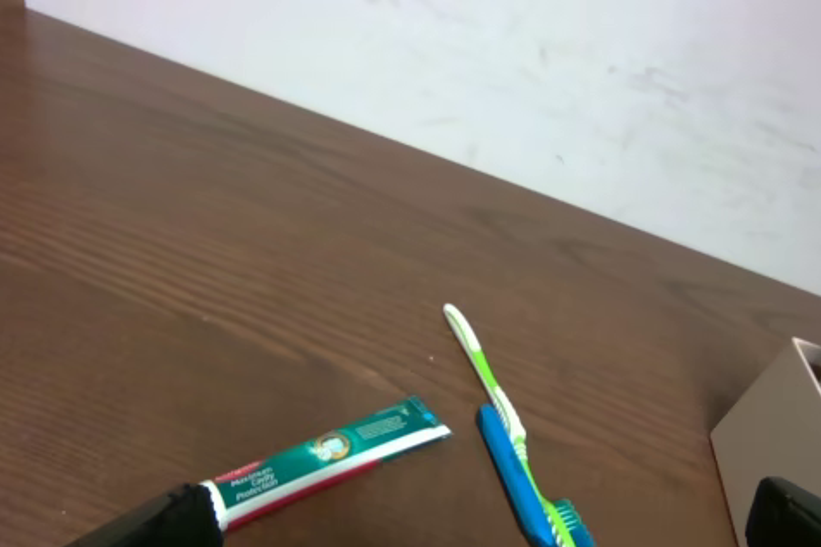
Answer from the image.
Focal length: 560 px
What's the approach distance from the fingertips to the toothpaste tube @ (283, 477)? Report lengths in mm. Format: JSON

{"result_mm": 113}

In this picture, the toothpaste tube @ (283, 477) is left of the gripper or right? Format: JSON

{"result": "left"}

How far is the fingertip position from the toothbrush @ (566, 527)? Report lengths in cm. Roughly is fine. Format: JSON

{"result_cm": 20}

